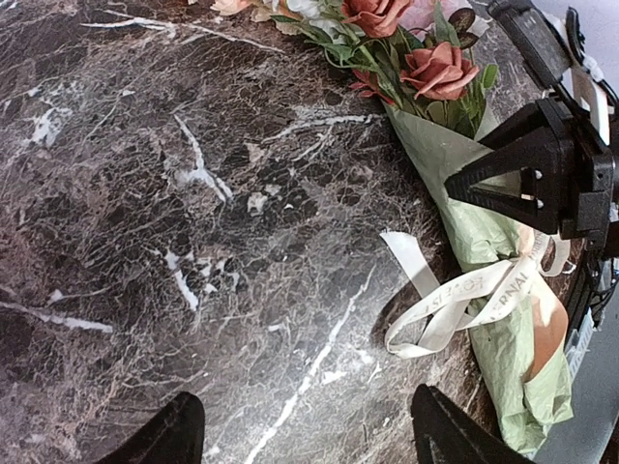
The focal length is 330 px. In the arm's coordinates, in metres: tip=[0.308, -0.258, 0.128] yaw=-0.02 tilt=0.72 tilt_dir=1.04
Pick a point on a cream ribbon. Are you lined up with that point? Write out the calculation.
Cream ribbon: at (506, 279)
Spot straight below the gripper: (237, 353)
Error right in the image ≈ 0.173 m
Error up in the image ≈ 0.039 m
Image right, in the arm's axes = (cos(yaw), sin(yaw)) = (cos(-0.02), sin(-0.02)) = (1.000, -0.020)
Image up, in the arm's axes = (-sin(yaw), cos(yaw)) = (0.020, 1.000)
Move = error right × image right + error up × image up = 0.173 × (1.000, -0.020) + 0.039 × (0.020, 1.000) = (0.174, 0.036) m
Target = tip + move = (0.308, -0.258) + (0.174, 0.036) = (0.482, -0.222) m
Length of the move = √(0.174² + 0.036²) = 0.178 m
Lined up (within 0.02 m)? 0.178 ≥ 0.02, so no
